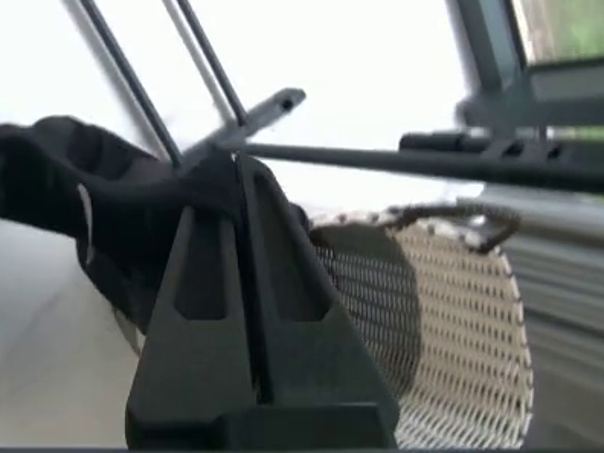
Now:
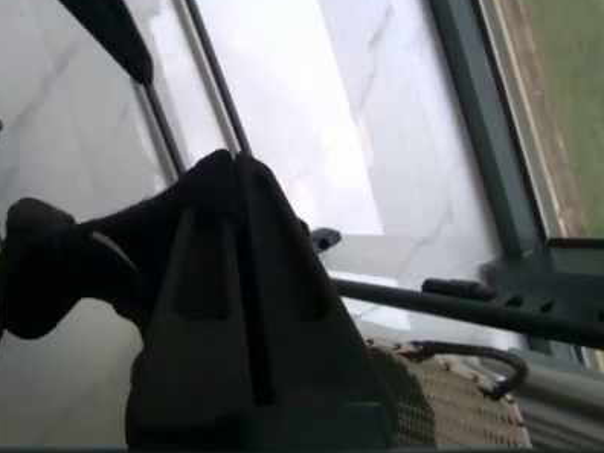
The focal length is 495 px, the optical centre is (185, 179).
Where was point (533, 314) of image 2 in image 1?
[537, 166]
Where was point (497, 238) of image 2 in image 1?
[476, 73]
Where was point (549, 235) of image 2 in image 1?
[530, 63]
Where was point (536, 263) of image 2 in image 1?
[515, 93]
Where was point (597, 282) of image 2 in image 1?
[581, 107]
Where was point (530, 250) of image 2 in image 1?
[509, 81]
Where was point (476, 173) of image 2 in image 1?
[452, 1]
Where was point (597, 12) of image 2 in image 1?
out of view
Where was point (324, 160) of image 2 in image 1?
[279, 8]
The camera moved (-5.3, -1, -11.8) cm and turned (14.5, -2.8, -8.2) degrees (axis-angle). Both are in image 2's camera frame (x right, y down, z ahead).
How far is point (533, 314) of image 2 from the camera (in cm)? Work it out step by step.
In image 1: (537, 166)
Lens distortion: too large to triangulate
Depth by eye ≈ 46.1 cm
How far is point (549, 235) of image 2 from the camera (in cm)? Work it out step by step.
In image 1: (530, 63)
Lens distortion: too large to triangulate
Depth by eye ≈ 121.2 cm
